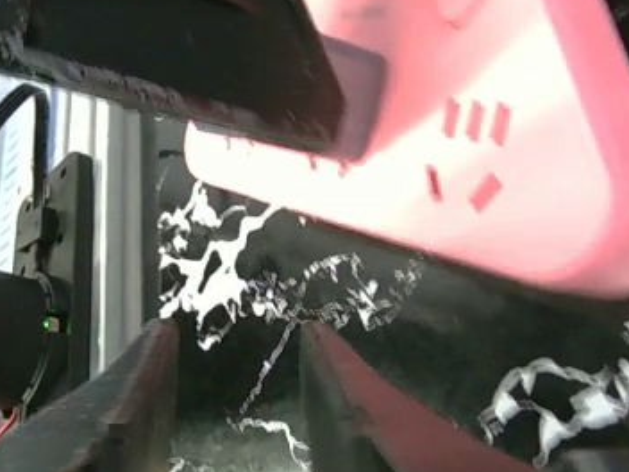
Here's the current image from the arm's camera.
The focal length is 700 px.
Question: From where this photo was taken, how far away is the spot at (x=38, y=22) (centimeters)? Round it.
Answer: 10 cm

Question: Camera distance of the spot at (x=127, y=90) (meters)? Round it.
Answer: 0.12 m

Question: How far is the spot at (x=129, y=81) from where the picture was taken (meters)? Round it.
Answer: 0.12 m

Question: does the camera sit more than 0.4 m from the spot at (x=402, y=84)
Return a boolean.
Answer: false

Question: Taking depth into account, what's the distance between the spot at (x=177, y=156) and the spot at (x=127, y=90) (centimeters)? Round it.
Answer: 19 cm

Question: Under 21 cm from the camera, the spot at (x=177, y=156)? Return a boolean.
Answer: false

